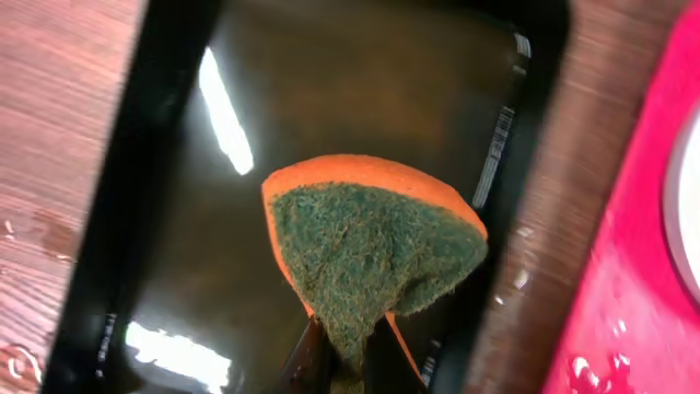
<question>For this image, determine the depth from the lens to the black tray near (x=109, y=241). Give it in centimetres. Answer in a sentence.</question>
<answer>Its depth is about 17.4 centimeters.</answer>
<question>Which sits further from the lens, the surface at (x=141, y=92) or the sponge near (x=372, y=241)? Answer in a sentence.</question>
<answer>That would be the surface at (x=141, y=92).</answer>
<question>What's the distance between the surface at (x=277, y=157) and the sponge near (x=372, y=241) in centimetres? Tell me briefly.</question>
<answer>About 13.2 centimeters.</answer>
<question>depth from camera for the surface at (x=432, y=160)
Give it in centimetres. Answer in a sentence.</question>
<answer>Its depth is about 19.3 centimeters.</answer>
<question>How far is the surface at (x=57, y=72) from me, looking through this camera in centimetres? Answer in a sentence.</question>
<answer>The surface at (x=57, y=72) sits about 19.6 centimeters away.</answer>
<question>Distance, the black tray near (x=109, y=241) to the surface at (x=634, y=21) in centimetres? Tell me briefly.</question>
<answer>About 30.2 centimeters, straight-line.</answer>
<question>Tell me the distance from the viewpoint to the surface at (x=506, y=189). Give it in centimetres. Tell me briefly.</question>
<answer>Looks like 17.4 centimeters.</answer>
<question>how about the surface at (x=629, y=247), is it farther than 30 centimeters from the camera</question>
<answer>No.</answer>
